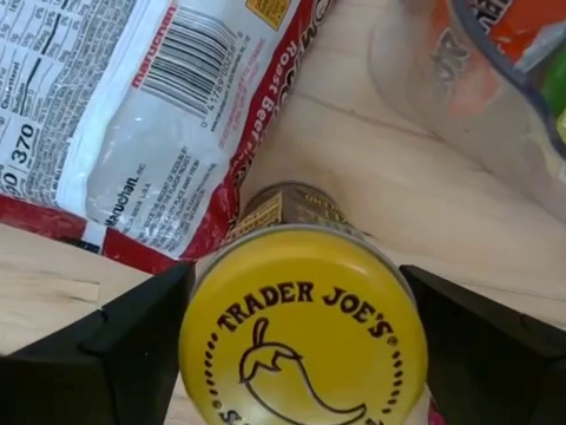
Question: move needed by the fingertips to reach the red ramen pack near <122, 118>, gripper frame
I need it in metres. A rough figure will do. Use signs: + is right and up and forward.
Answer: (-0.05, 0.04, 0.02)

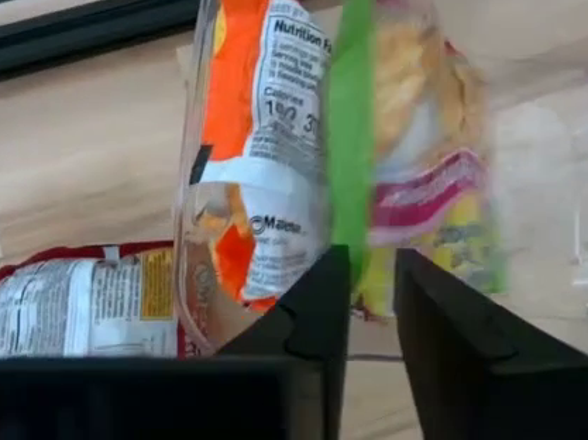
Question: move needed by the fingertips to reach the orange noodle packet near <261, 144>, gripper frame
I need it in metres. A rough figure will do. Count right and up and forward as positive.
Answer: (-0.03, 0.02, 0.03)

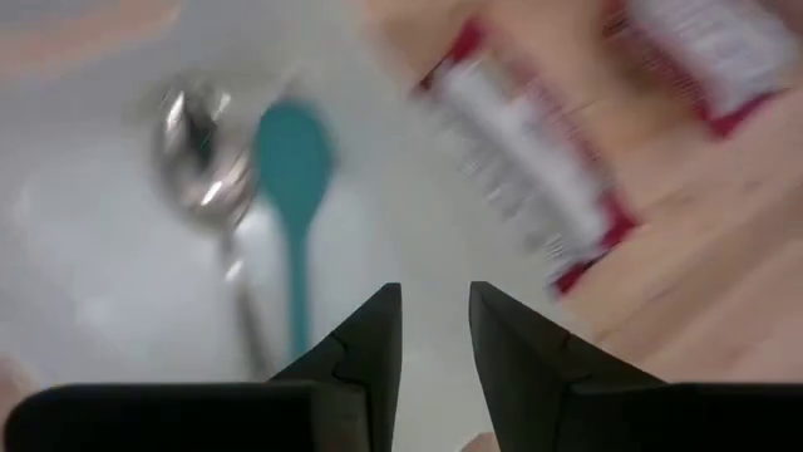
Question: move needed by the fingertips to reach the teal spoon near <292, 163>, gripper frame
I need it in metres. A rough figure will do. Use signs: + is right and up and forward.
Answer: (-0.06, 0.02, 0.10)

